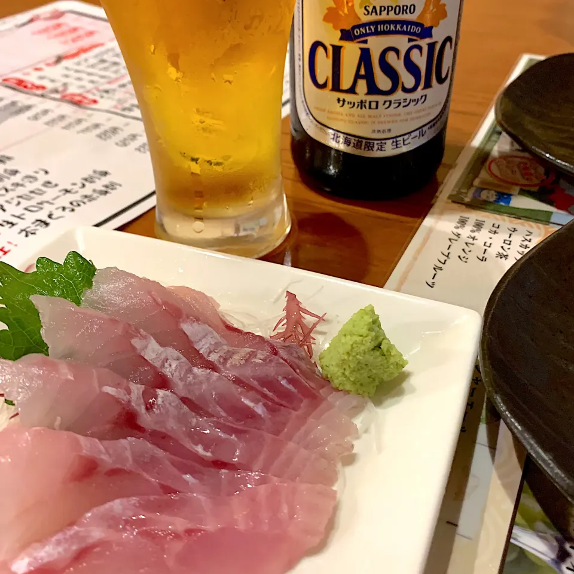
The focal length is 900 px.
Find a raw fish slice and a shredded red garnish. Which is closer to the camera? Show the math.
Raw fish slice: at (183, 376), depth: about 27.7 cm
Shredded red garnish: at (297, 324), depth: about 30.7 cm
Compare the depths: 27.7 < 30.7
Closer to the camera: raw fish slice
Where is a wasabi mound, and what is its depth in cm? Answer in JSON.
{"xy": [360, 355], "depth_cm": 27.9}
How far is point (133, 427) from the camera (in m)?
0.269
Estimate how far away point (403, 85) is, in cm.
37.0
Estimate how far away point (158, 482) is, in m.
0.258
